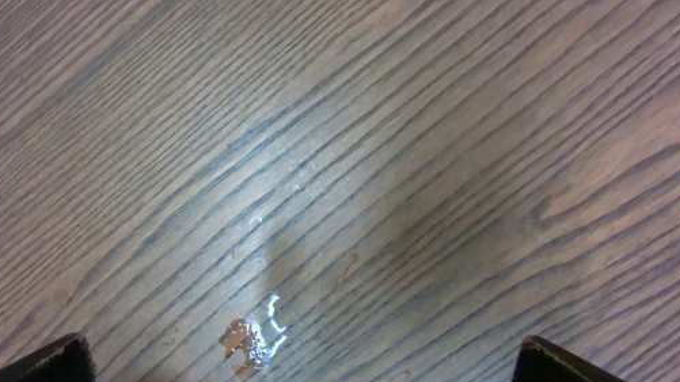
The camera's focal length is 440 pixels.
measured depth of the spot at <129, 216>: 8.8 inches.
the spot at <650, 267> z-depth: 8.6 inches.
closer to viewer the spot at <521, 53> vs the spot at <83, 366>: The spot at <83, 366>.
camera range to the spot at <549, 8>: 8.7 inches.
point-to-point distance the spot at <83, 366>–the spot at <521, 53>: 8.7 inches.
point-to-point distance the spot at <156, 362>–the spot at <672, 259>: 10.2 inches.
